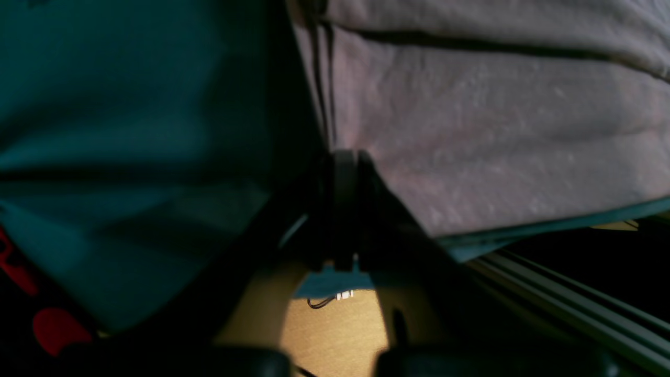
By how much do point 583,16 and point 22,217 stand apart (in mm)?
291

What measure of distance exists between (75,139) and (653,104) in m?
0.335

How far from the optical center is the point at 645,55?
0.181 meters

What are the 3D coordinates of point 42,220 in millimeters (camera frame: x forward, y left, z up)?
(108, 116, -11)

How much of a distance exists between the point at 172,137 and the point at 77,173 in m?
0.037

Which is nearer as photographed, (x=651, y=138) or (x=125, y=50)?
(x=125, y=50)

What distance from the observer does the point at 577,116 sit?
0.176 metres

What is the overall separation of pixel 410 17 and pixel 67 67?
0.138 metres

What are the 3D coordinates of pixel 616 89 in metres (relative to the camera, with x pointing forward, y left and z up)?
(0.182, -0.180, 0.067)

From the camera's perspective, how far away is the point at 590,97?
0.581ft

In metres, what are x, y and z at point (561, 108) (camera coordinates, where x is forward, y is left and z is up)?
(0.172, -0.135, 0.050)

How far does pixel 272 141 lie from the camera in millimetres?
127

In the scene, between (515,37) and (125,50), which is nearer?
(125,50)

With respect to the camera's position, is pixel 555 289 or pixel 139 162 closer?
pixel 139 162

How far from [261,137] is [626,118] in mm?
239

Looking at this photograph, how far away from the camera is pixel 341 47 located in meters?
0.121

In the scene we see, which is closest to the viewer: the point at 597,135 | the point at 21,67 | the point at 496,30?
the point at 21,67

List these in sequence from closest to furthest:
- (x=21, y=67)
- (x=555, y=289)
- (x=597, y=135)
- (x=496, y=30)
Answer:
1. (x=21, y=67)
2. (x=496, y=30)
3. (x=597, y=135)
4. (x=555, y=289)

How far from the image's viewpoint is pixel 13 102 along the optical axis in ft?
0.328

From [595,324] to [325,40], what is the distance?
28.9 cm

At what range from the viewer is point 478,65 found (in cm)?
15.2

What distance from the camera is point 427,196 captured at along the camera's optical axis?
5.86 inches

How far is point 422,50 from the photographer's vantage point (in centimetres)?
13.7
